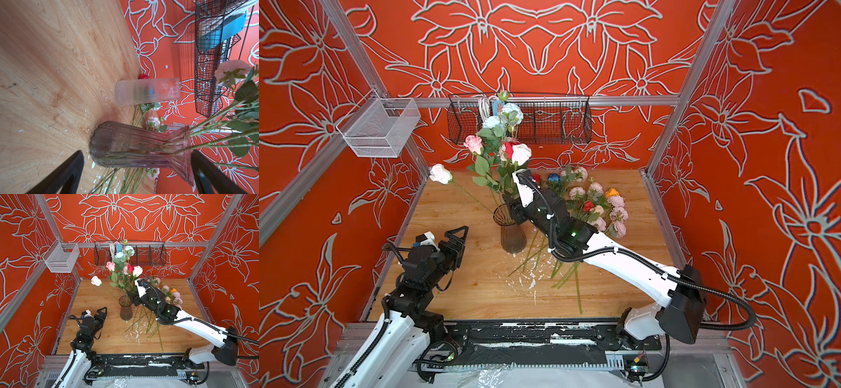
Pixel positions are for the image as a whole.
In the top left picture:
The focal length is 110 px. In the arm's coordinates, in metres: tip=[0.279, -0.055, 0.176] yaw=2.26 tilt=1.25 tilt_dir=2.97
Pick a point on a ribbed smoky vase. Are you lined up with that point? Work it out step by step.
Ribbed smoky vase: pixel (138, 146)
Where the gripper would land if lowered vertically: (29, 141)
Offset right in the picture ≈ 0.127 m
Offset up in the picture ≈ -0.023 m
Picture right, in the arm's axes = (cos(yaw), sin(yaw)) = (cos(2.26), sin(2.26)) = (-0.636, 0.772)
Picture up, in the arm's axes = (-sin(yaw), cos(yaw)) = (-0.772, -0.636)
Move = offset right × picture right + offset up × picture up = 0.127 × (-0.636, 0.772) + (-0.023) × (-0.772, -0.636) = (-0.063, 0.113) m
Target = tip + move = (0.279, -0.055) + (-0.063, 0.113) = (0.216, 0.058) m
Distance to move = √((-0.063)² + 0.113²) = 0.129 m
Lined up (within 0.02 m)? 0.129 ≥ 0.02, so no
